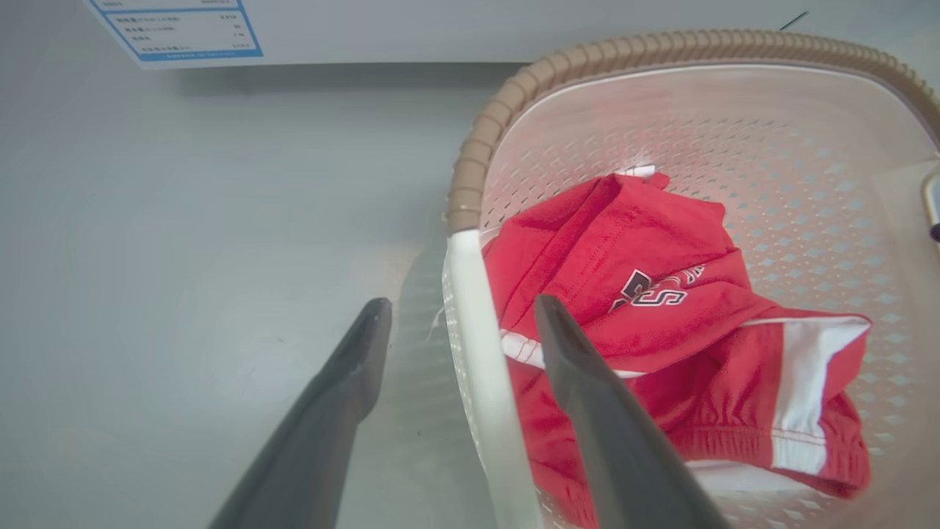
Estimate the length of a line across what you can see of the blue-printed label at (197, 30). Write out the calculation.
True span ~ 6.8 cm
Endpoints: (115, 30), (252, 30)
Span in pixels = 252 - 115 = 137 px
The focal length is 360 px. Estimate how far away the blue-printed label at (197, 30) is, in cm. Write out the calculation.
Distance from the camera = focal length * true span / span in pixels = 360 * 6.8 / 137 = 17.9 cm
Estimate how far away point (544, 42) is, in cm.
23.8
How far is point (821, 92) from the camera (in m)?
0.181
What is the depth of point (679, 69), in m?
0.139
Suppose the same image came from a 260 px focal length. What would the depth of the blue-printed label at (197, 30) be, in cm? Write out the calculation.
Distance from the camera = focal length * true span / span in pixels = 260 * 6.8 / 137 = 12.9 cm
